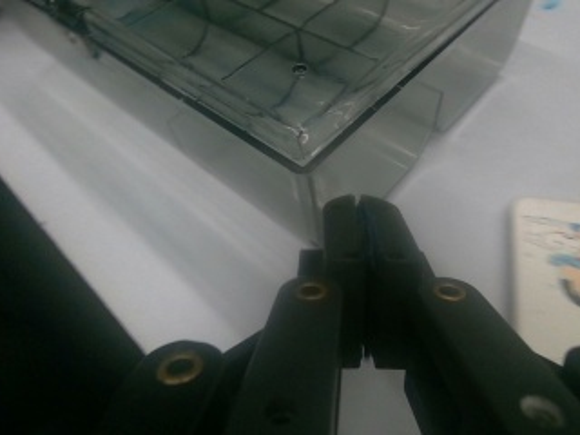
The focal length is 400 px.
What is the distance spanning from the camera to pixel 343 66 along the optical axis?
169mm

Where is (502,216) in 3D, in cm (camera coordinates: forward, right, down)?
(11.8, 6.7, 0.0)

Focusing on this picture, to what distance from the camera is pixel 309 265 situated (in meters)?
0.083

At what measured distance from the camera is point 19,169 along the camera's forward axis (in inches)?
6.38

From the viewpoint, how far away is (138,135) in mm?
162

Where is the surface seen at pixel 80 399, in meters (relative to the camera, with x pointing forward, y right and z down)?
(0.107, -0.054, 0.047)

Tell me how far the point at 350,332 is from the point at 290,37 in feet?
0.503

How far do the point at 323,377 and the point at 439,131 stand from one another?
0.116 meters

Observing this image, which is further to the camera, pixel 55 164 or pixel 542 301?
pixel 55 164

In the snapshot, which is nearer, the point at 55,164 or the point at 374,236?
the point at 374,236

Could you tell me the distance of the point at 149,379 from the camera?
0.056 metres

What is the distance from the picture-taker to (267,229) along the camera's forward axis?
12.8cm

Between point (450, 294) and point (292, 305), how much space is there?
0.028m

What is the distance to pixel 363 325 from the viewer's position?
0.078m

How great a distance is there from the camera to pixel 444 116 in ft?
0.460

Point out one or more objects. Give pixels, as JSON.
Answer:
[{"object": "box wall", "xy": [368, 136]}]

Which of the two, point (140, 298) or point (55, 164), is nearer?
point (140, 298)

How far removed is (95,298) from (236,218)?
0.158 feet
